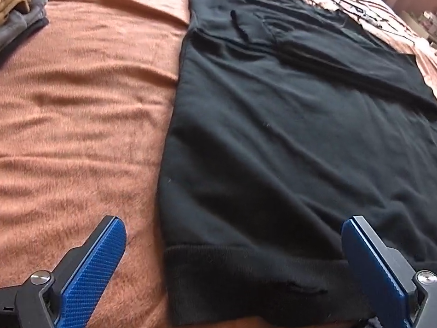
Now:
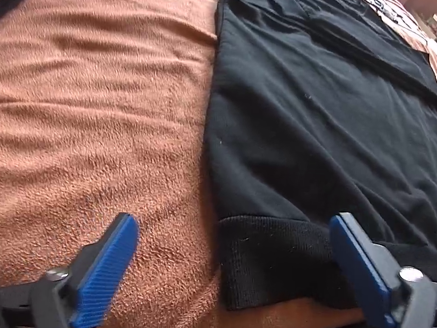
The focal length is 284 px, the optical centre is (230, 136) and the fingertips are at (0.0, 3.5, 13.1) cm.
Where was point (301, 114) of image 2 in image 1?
[258, 144]
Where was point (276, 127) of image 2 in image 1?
[225, 161]
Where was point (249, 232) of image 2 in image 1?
[189, 259]
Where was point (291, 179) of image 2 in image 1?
[239, 208]
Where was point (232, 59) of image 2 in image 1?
[187, 100]
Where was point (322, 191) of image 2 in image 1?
[270, 218]
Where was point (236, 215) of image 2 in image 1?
[177, 245]
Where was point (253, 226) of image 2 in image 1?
[192, 254]
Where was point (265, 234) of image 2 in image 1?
[204, 260]
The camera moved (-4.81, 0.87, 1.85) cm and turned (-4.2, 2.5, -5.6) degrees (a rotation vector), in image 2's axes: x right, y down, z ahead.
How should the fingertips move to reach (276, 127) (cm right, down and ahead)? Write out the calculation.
In image 1: (225, 161)
Lens distortion: small
With the camera's turn undone = (225, 161) rotated by (4.2, -2.5, 5.6) degrees = (211, 139)
Shift in x = 211 - 276 = -65 px
Pixels from centre = 211 - 230 = -19 px
Depth = (focal length × move right - pixels from centre × move ahead) / shift = (284 × (-4.81) - (-19) × 1.85) / (-65) = (-1366.04 - (-35.15)) / (-65) = -1330.89 / (-65) = 20.5 cm
Right of the camera = (x - centre x) × depth / focal length = (276 - 230) × 20.5 / 284 = 3.3 cm
Down from the camera = (y - centre y) × depth / focal length = (127 - 136) × 20.5 / 284 = -0.6 cm
Offset = (right, down, depth) - fingertips = (3.3, -0.6, 20.5) - (0.0, 3.5, 13.1) = (3.3, -4.1, 7.4) cm
Would the fingertips close on that exact spot? no
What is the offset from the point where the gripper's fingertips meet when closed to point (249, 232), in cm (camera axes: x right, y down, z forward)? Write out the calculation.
In image 1: (189, 259)
Lens distortion: large, but it has little effect on this depth
With the camera's turn undone = (189, 259) rotated by (4.2, -2.5, 5.6) degrees = (167, 231)
Shift in x = 167 - 249 = -82 px
Pixels from centre = 167 - 230 = -63 px
Depth = (focal length × move right - pixels from centre × move ahead) / shift = (284 × (-4.81) - (-63) × 1.85) / (-82) = (-1366.04 - (-116.55)) / (-82) = -1249.49 / (-82) = 15.2 cm
Right of the camera ≈ 1.0 cm
Down from the camera ≈ 5.4 cm
Offset = (right, down, depth) - fingertips = (1.0, 5.4, 15.2) - (0.0, 3.5, 13.1) = (1.0, 1.9, 2.1) cm
Would the fingertips close on that exact spot? no
